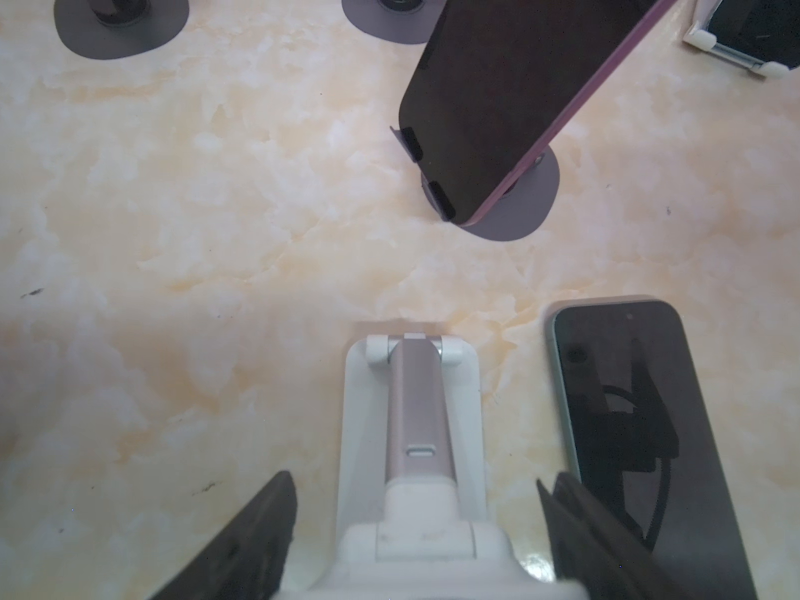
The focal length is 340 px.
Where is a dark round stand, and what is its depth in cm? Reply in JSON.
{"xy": [106, 30], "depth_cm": 22.0}
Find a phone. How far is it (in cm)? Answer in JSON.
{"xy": [639, 442], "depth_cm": 16.0}
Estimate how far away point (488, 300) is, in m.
0.185
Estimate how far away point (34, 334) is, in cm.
16.5
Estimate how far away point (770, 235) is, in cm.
20.8
